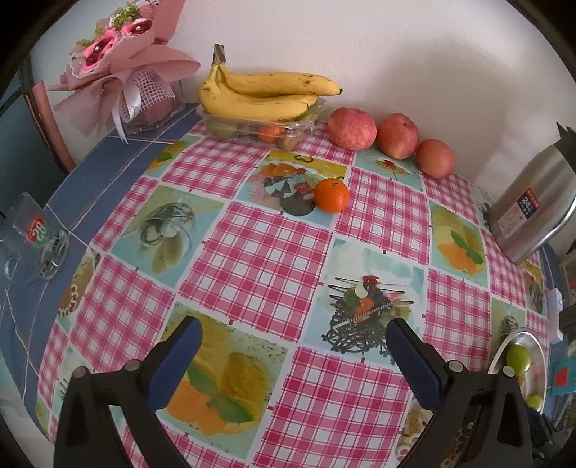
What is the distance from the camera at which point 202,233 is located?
0.726 feet

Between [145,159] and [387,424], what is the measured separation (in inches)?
18.60

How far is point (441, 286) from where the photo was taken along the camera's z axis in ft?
0.692

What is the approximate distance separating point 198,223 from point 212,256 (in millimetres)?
47

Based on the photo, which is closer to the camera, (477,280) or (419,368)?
(419,368)

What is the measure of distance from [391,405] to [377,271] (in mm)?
136

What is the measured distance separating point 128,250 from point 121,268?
0.022m

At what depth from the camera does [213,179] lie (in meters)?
0.257

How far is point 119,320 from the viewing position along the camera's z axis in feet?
0.543

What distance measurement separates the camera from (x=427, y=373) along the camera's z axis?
0.206ft

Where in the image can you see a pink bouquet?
(119,68)

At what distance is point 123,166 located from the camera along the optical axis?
0.896ft

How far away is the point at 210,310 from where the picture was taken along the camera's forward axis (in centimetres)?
18.4

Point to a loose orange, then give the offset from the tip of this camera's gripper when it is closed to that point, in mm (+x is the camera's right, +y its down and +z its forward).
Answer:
[331, 195], offset (41, -94, 91)

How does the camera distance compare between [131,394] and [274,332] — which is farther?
[274,332]

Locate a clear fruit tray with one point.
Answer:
(257, 128)

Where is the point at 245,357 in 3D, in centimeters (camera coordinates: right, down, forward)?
(-3.9, 8.7, 16.8)

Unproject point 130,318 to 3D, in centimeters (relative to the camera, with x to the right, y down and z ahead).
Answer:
(-16.0, 6.4, 16.9)

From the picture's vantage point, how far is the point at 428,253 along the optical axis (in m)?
0.229

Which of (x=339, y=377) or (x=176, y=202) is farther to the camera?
(x=176, y=202)
